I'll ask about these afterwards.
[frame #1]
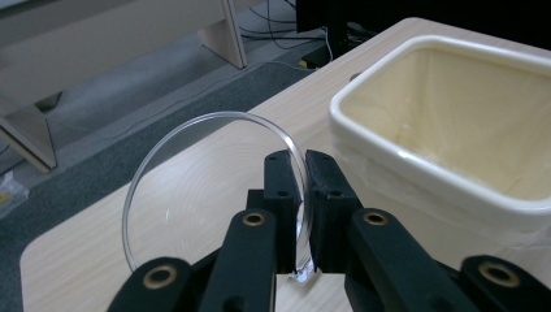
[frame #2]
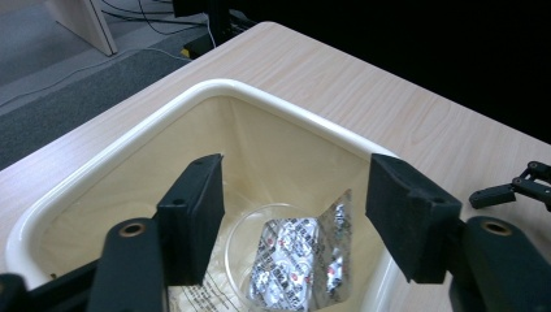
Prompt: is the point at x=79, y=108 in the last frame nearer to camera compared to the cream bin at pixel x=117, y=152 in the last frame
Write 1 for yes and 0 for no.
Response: 0

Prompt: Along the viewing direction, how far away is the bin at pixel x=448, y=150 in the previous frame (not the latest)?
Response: 32.0 cm

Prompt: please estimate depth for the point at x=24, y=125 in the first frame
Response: 136.6 cm

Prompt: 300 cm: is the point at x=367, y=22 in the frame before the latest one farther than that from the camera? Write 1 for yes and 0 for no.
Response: 0

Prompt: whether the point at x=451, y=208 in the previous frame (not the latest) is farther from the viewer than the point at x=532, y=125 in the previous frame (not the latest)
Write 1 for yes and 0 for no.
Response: 0

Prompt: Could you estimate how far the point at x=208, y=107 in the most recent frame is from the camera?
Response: 20.3 cm

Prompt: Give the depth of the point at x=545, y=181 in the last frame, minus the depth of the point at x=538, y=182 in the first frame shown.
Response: 4.5 cm

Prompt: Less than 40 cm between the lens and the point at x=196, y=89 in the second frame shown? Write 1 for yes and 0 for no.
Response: 1

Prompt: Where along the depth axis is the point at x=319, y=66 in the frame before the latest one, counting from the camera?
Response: 162.2 cm

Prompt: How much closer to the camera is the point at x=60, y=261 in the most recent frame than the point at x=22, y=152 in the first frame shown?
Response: 115.8 cm

